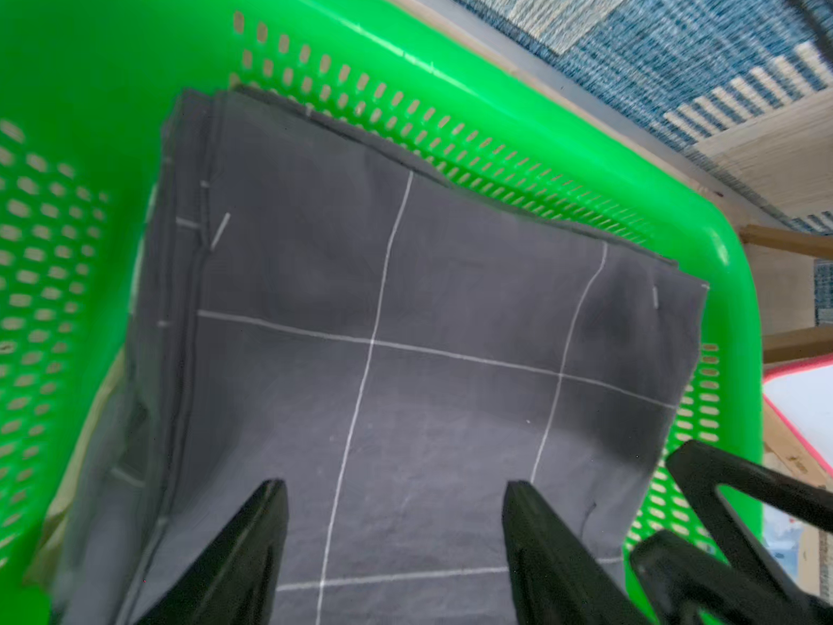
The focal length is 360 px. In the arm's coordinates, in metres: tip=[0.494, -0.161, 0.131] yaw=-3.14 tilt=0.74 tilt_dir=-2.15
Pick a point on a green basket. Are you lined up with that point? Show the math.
Green basket: pixel (46, 75)
Going straight down, the gripper lands at: (346, 453)
Error right in the picture: about -0.089 m
Error up in the picture: about 0.102 m
Picture right, in the arm's axes = (cos(yaw), sin(yaw)) = (cos(-3.14), sin(-3.14)) = (-1.000, -0.002)
Picture up, in the arm's axes = (-sin(yaw), cos(yaw)) = (0.002, -1.000)
Move = error right * picture right + error up * picture up = -0.089 * (-1.000, -0.002) + 0.102 * (0.002, -1.000) = (0.089, -0.102) m
Target = tip + move = (0.494, -0.161) + (0.089, -0.102) = (0.583, -0.263) m
Distance to move = sqrt(0.089^2 + (-0.102)^2) = 0.135 m
Lined up (within 0.02 m)? 0.135 >= 0.02, so no
